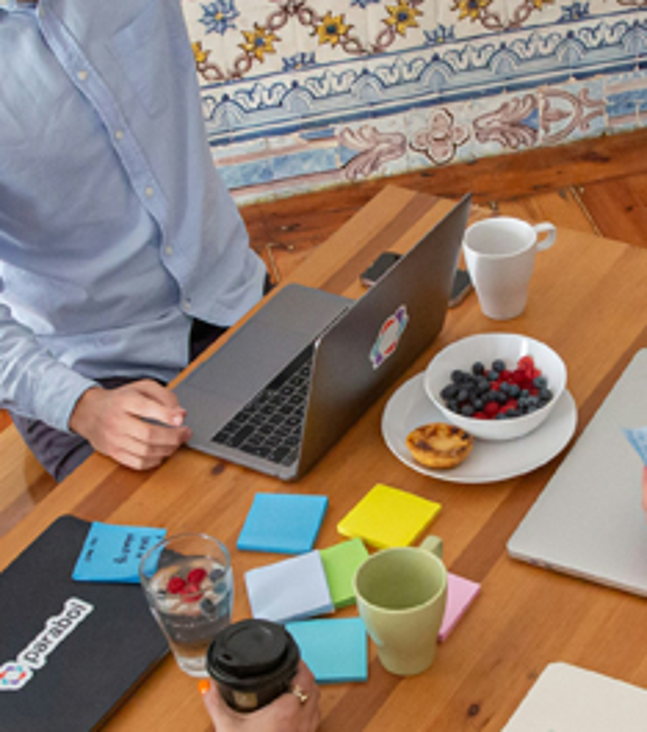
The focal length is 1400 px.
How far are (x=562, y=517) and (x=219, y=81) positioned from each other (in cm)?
208

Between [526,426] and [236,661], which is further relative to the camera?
[526,426]

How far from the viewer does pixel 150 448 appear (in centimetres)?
154

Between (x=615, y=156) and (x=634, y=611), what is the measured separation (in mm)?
2342

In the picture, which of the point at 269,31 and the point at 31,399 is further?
the point at 269,31

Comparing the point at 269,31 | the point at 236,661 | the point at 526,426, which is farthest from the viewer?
the point at 269,31

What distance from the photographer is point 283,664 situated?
119 centimetres

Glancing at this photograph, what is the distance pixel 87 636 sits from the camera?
1.34m

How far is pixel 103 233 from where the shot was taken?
2057 mm

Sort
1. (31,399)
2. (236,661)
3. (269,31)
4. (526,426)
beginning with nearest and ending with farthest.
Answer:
(236,661)
(526,426)
(31,399)
(269,31)

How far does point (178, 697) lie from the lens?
1287 millimetres

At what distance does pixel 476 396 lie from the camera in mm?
1506

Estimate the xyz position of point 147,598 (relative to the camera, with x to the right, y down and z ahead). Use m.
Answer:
(-0.17, 0.22, 1.32)

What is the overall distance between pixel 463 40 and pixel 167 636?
2.33 meters

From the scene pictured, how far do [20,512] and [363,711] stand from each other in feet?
2.98

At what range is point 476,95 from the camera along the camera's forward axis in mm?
3447

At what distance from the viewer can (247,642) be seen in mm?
1208

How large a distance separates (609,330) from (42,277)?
2.83ft

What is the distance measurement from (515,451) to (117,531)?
0.42 m

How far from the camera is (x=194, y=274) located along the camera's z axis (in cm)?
213

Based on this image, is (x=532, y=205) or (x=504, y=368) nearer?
(x=504, y=368)

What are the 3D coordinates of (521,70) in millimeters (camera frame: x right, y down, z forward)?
(469, -707, 3443)

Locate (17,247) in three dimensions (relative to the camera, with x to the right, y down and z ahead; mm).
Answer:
(-450, -175, 2040)
